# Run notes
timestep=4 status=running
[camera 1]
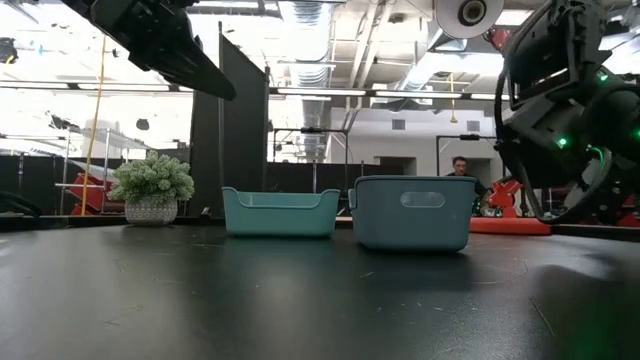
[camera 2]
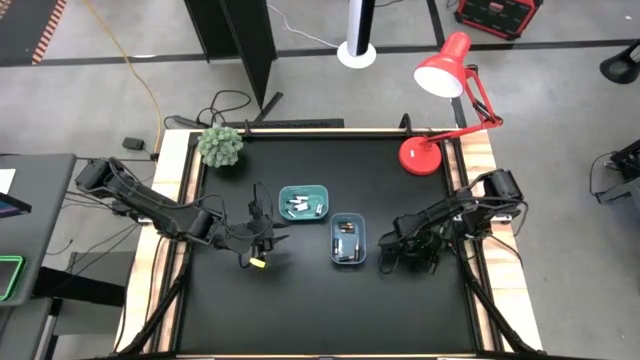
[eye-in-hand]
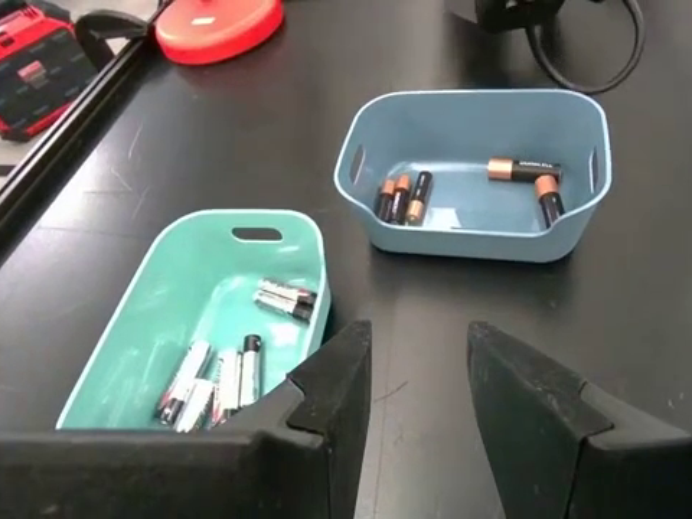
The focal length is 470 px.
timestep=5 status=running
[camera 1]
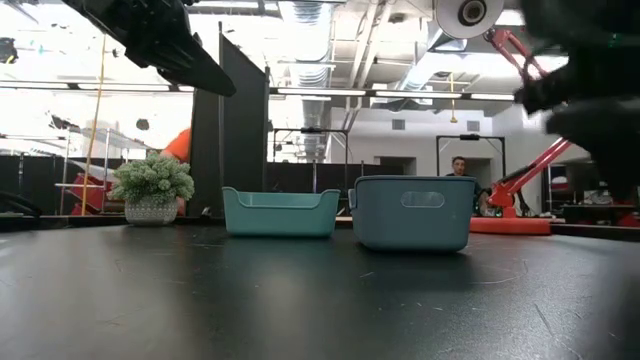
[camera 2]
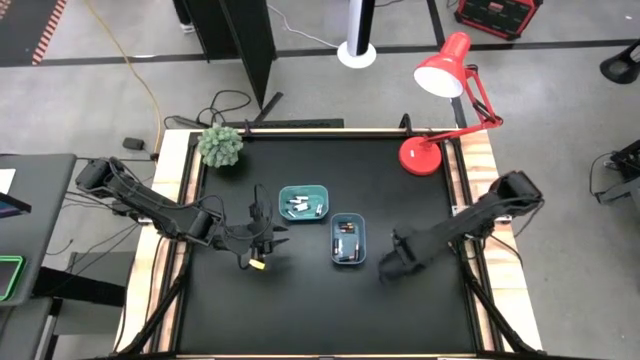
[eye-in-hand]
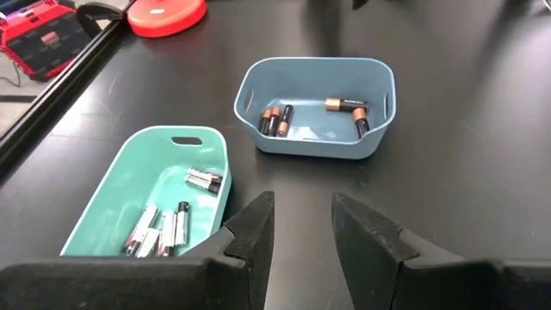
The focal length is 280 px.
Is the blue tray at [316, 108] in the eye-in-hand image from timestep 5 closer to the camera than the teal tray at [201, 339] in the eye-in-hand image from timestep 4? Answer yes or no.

no

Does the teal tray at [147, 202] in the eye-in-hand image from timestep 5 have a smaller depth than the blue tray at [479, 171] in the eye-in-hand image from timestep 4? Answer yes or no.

yes

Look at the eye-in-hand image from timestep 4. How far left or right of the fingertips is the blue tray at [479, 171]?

right: 6.3 cm

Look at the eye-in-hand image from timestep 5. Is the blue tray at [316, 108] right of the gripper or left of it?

right

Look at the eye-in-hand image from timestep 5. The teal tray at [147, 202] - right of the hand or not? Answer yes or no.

no

